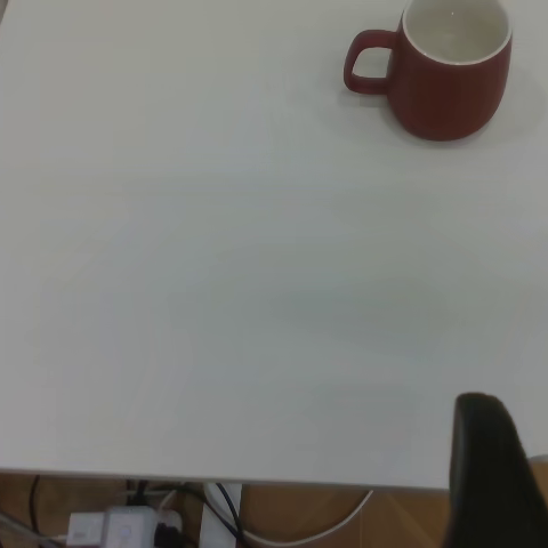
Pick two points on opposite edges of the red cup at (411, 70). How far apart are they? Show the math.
True span ~ 12.5 cm
Edges: (344, 70), (507, 70)
Apparent span = 507 - 344 = 163 px
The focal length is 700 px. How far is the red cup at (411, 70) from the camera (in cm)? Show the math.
Depth = focal length * true span / apparent span = 700 * 12.5 / 163 = 53.7 cm
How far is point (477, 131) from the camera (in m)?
0.574
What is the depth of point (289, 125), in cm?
57.7
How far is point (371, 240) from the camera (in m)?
0.533
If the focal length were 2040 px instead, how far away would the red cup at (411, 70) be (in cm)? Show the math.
Depth = focal length * true span / apparent span = 2040 * 12.5 / 163 = 156.4 cm
